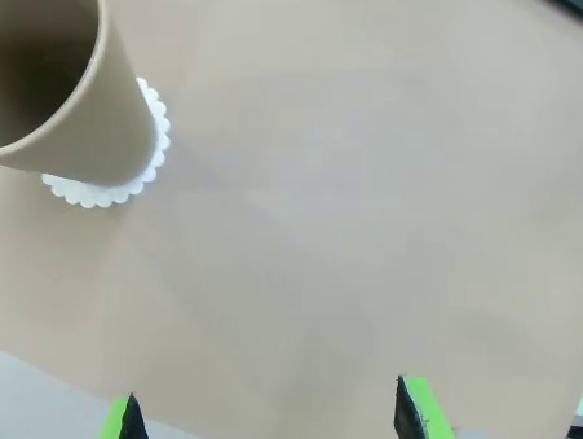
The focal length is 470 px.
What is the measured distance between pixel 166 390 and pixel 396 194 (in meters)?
0.193

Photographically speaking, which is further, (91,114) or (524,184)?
(524,184)

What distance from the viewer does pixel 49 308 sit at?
0.265 m

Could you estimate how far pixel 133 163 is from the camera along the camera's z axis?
249mm

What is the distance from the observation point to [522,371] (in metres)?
0.306

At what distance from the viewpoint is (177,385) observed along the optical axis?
0.272m

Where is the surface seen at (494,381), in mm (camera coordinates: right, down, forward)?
(147, 114, 303)

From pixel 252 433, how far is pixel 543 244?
0.810 feet

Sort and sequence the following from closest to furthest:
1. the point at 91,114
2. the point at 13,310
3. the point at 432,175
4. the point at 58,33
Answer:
the point at 91,114 < the point at 58,33 < the point at 13,310 < the point at 432,175

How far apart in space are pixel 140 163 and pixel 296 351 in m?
0.148

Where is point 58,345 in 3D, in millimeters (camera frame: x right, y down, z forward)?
(-147, 78, 264)

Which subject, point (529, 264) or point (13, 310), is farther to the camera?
point (529, 264)

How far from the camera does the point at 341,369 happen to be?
28.9 centimetres

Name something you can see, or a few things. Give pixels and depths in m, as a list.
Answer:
- table [384,205]: 0.302 m

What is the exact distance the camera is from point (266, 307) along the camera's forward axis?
285mm

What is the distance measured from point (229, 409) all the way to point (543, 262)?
24.7 cm

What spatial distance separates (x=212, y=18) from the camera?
0.299 meters

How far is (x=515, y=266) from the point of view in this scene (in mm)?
312
